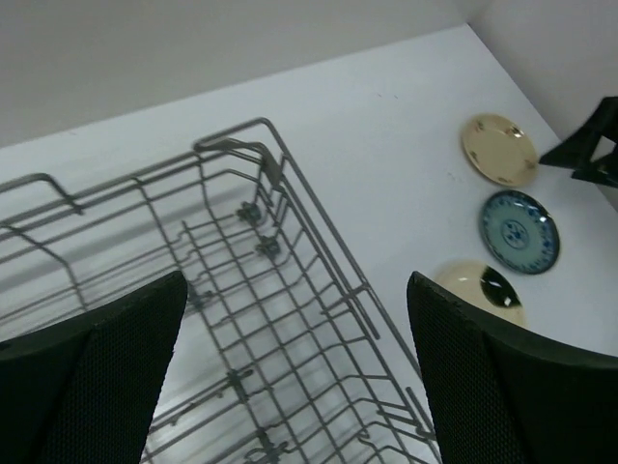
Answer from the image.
[request] Can you tell how far the spot at (614,319) is from the camera? [meters]
[reply] 0.619
[request] How far off is the spot at (165,215) from whoever took this picture? [meters]
[reply] 0.501
[request] From the camera's point of view, which is nearer: the spot at (564,386) or the spot at (290,297)?
[reply] spot at (564,386)
